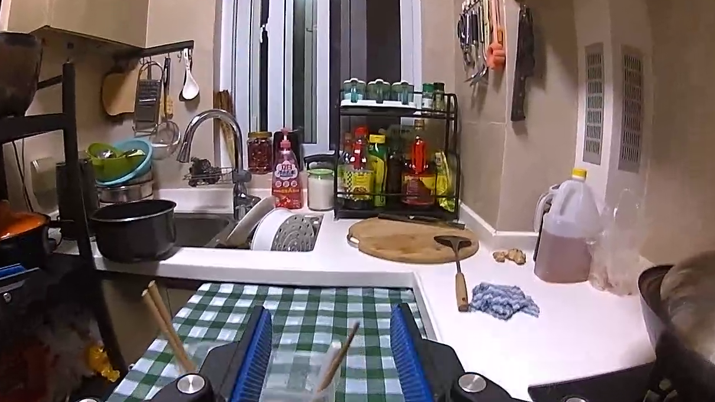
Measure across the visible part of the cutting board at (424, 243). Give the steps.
Actual size ≈ 34.5 cm
Endpoints: (347, 236), (477, 249)
Size in the image = √((477 − 347)² + (249 − 236)²) = 131 px
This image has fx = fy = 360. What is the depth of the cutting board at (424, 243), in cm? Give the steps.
Depth = focal length × actual size ÷ size in the image = 360 × 34.5 ÷ 131 = 94.8 cm
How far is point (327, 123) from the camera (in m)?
1.36
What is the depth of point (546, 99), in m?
0.74
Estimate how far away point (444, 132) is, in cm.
121.4
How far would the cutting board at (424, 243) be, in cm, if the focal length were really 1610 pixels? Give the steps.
Depth = focal length × actual size ÷ size in the image = 1610 × 34.5 ÷ 131 = 424.0 cm
